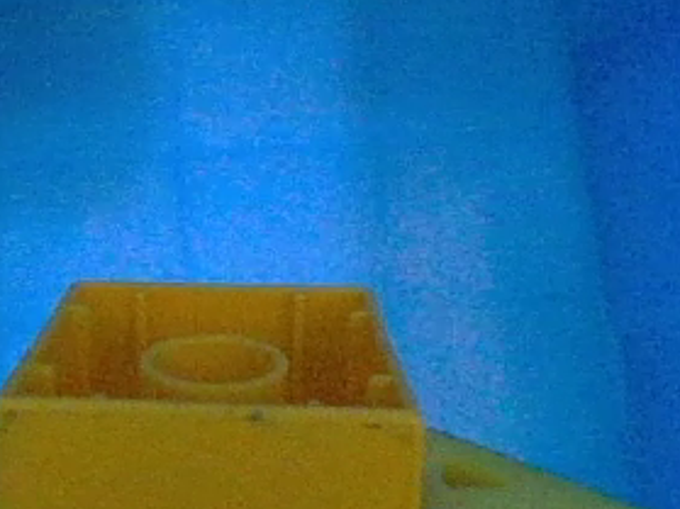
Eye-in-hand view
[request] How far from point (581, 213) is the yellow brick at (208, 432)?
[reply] A straight line from the yellow brick at (208, 432) to point (581, 213) would be 5.9 in long.
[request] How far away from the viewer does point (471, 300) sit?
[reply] From the lens, point (471, 300) is about 7.9 in away.
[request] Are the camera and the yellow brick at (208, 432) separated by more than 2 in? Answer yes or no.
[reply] yes
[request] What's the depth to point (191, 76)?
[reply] The estimated depth of point (191, 76) from the camera is 7.9 in.
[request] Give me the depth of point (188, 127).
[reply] By my estimate, point (188, 127) is 7.8 in from the camera.
